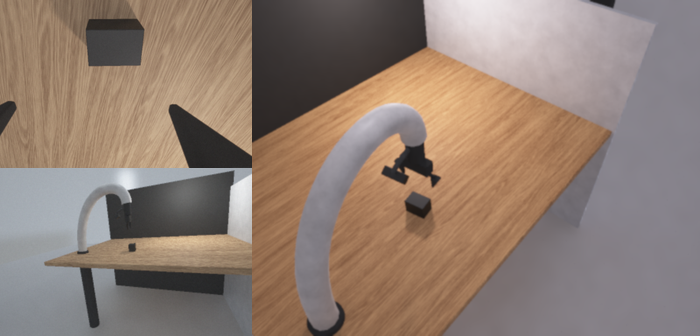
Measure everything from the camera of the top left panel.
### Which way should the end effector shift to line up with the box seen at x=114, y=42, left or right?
right

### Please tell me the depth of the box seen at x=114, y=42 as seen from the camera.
199 mm

